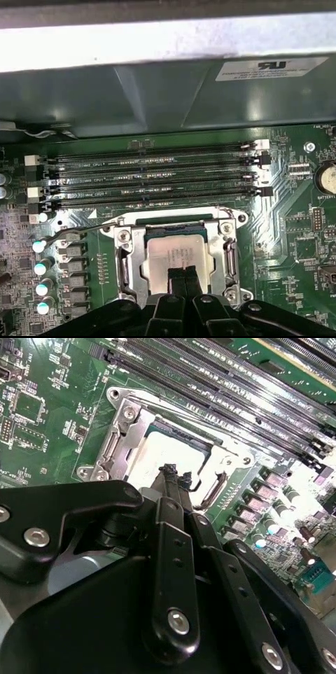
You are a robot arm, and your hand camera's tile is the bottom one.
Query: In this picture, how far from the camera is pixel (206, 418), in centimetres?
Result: ~17 cm
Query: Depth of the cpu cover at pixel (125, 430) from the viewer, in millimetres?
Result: ~170 mm
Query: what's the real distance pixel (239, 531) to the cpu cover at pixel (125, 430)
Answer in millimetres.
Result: ~109 mm
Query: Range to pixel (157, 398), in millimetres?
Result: ~163 mm
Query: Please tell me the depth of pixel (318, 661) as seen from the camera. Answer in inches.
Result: ~3 in
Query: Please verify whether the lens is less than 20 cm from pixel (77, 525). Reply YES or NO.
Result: YES
